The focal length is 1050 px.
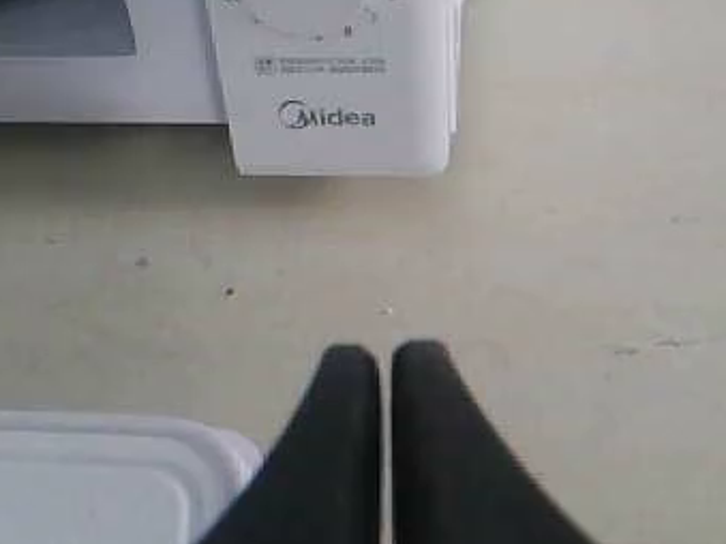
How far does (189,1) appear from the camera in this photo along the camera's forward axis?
0.369m

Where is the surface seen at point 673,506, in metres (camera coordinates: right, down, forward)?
(0.088, 0.066, 0.310)

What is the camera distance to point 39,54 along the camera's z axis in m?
0.417

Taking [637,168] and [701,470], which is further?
[637,168]

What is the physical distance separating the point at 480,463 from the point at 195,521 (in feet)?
0.793

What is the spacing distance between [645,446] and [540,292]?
7.0 centimetres

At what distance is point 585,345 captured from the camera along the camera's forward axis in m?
0.355

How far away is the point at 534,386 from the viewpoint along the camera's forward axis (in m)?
0.345

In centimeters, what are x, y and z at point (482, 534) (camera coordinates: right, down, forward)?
(0.9, 1.9, 8.1)

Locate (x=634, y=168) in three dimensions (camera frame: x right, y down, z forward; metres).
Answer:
(0.109, -0.041, 0.420)

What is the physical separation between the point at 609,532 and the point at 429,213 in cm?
14.7

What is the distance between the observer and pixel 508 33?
0.503 m

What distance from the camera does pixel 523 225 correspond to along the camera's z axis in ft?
1.315

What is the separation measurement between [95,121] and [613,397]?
234 mm

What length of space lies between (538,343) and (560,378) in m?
0.016

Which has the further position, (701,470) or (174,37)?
(174,37)

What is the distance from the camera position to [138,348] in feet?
1.215

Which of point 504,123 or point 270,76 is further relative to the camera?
point 504,123

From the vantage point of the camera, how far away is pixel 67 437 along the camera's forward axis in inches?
13.58

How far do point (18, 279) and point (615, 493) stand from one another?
0.227 meters

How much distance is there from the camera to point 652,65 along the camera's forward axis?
1.555 ft
